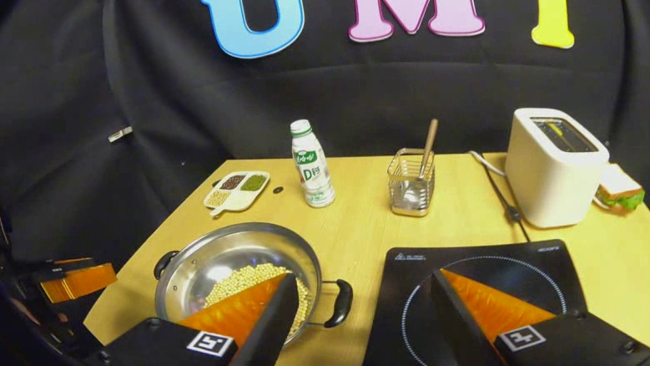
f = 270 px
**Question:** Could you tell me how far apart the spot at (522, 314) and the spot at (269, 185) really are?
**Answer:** That's roughly 669mm.

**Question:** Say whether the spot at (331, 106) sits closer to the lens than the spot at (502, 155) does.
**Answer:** no

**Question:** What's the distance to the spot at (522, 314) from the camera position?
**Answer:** Close to 76mm.

